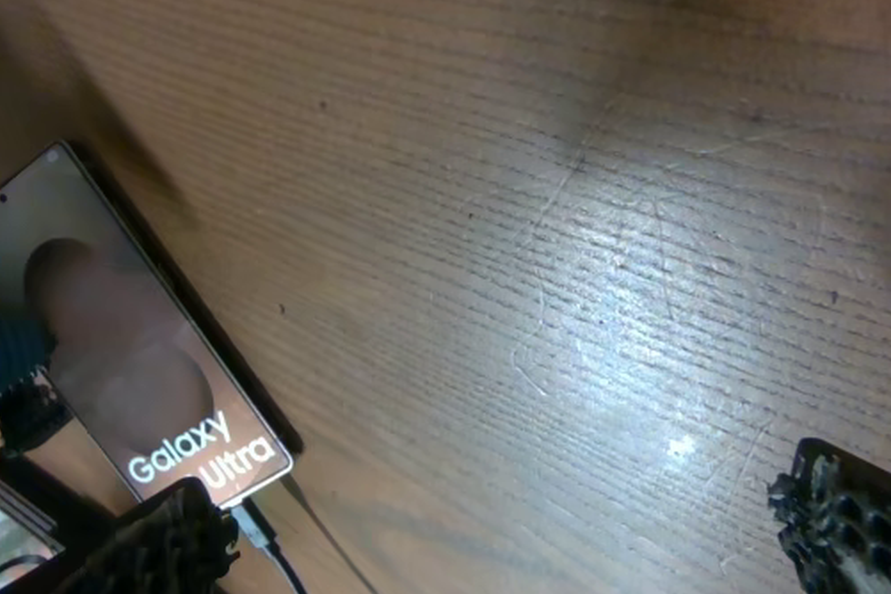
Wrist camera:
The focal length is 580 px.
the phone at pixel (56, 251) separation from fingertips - 0.232 metres.
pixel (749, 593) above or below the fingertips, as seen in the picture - Below.
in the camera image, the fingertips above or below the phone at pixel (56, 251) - Below.
